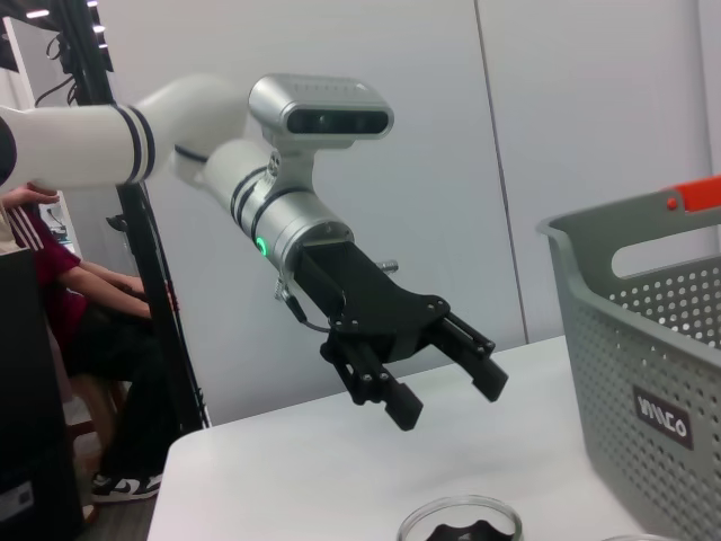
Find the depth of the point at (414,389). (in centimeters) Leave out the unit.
73.8
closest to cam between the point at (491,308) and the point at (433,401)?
point at (433,401)
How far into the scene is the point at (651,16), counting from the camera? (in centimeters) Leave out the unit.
76.1
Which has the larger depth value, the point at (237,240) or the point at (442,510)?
point at (237,240)
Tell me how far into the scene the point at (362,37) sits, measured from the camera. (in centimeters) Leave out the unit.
72.9
